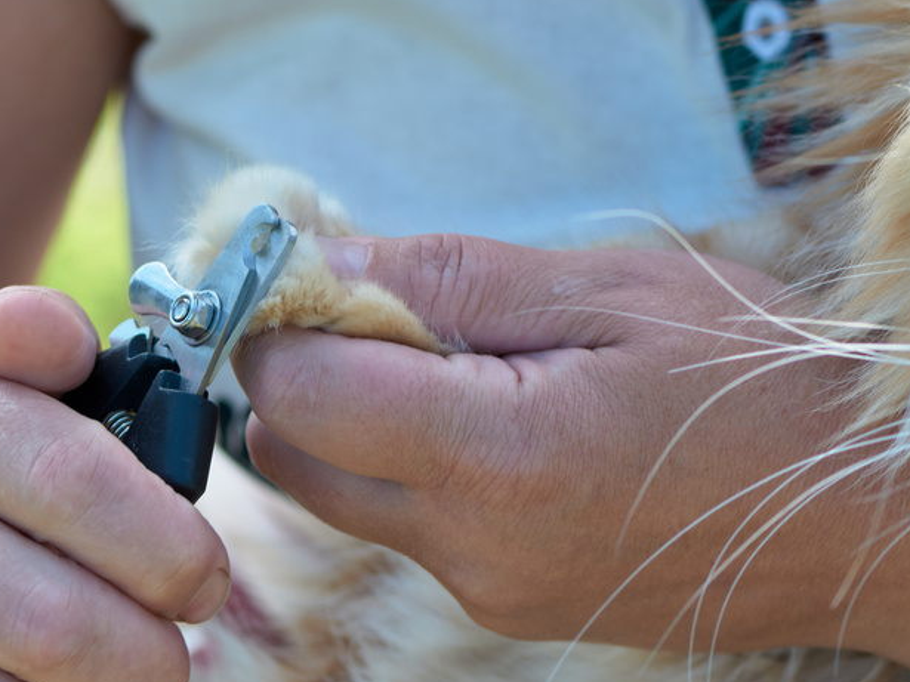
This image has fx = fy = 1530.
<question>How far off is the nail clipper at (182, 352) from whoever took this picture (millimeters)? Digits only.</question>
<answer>268</answer>
